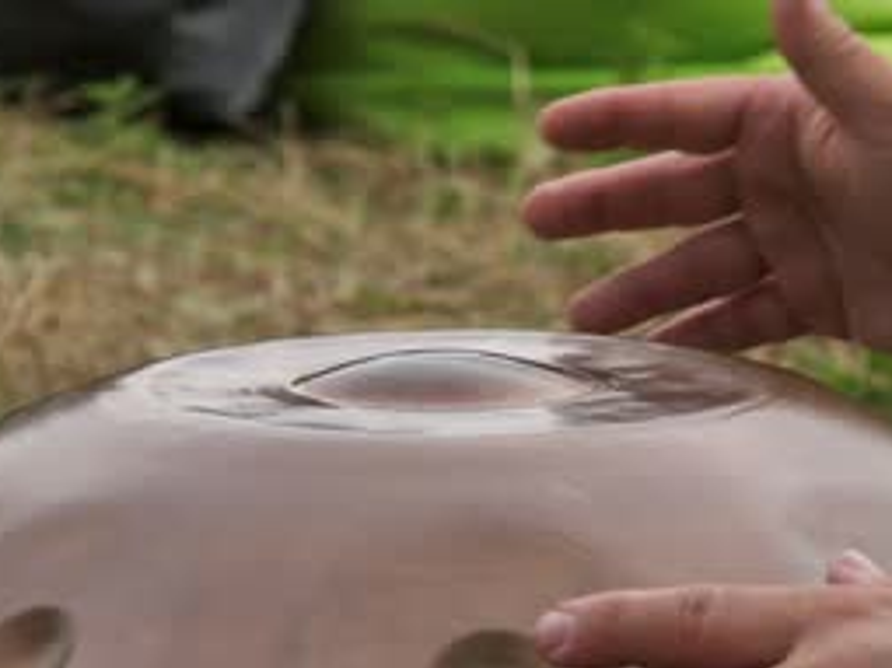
Physically, the shallow circular indentation seen at (442, 382) is about 0.10 meters in length.
Along the camera's viewing axis, the shallow circular indentation seen at (442, 382) is 1.43 meters out.
